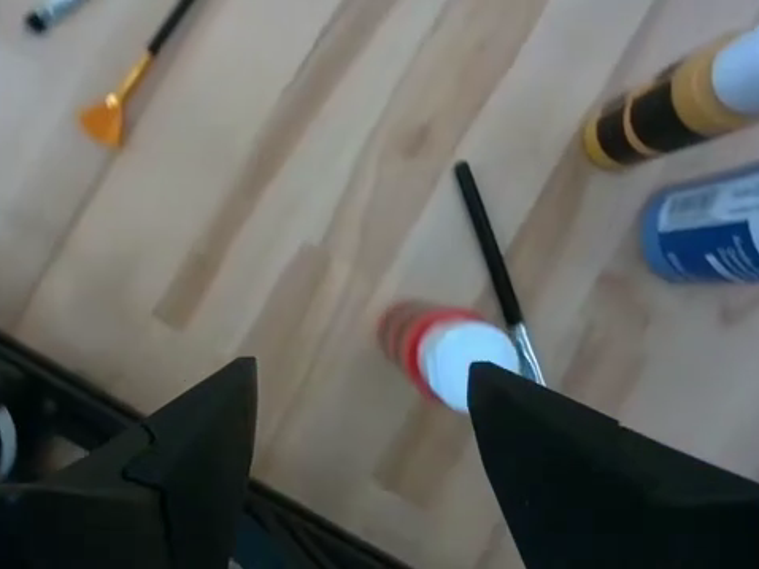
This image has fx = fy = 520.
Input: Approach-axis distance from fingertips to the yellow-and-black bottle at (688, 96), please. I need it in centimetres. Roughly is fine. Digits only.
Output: 10
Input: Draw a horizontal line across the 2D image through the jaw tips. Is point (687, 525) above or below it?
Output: below
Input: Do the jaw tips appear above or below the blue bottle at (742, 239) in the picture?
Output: below
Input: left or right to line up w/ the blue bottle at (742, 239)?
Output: right
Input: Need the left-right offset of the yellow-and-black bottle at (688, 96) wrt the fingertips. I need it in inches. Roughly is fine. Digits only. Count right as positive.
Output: +5
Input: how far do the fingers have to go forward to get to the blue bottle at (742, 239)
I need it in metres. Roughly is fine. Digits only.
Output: 0.09
